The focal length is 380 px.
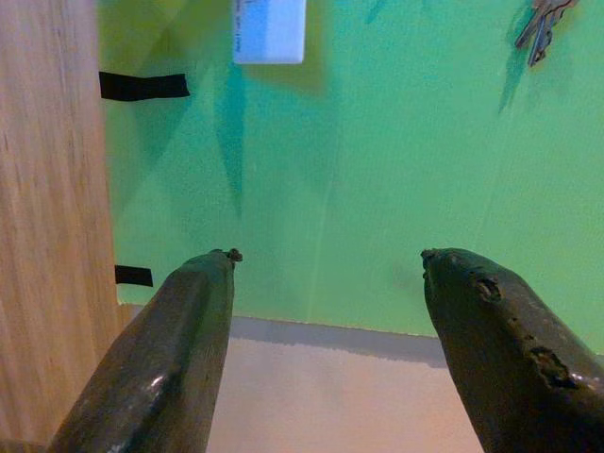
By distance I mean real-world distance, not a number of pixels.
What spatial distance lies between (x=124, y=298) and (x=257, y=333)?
0.115 m

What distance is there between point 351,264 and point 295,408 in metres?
0.174

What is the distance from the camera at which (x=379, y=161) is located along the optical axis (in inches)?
10.46

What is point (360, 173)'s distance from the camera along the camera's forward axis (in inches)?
10.58

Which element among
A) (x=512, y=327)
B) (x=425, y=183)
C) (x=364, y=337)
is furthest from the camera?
(x=364, y=337)

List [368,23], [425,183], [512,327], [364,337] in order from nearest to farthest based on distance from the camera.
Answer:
[512,327] < [368,23] < [425,183] < [364,337]

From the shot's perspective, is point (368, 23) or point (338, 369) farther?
point (338, 369)

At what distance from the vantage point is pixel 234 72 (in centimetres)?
24.6

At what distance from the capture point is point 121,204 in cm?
28.3

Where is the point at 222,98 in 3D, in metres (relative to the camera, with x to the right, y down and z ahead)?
(-0.053, -0.083, 0.252)

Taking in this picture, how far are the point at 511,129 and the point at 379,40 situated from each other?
0.108 m

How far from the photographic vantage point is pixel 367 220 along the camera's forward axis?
281mm

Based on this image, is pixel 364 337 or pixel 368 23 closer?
pixel 368 23

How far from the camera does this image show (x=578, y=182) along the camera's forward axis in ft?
0.880

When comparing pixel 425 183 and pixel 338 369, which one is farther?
pixel 338 369

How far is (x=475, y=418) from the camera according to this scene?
7.6cm

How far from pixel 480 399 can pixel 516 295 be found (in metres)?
0.022

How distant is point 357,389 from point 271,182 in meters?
0.219

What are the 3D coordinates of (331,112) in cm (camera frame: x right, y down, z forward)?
(2.0, -7.3, 25.4)

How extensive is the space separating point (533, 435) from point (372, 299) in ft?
0.816

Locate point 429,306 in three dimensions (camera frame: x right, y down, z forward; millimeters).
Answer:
(33, 22, 98)

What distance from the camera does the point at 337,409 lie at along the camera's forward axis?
371 millimetres

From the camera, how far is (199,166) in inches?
10.64
